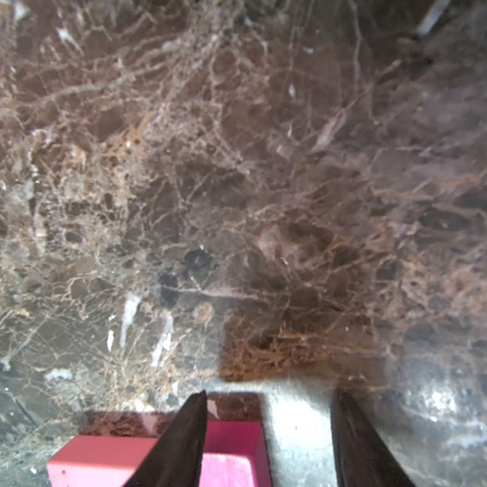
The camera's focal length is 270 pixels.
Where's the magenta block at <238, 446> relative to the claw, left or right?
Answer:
left
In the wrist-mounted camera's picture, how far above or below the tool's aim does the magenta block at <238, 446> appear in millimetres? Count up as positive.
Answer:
-13
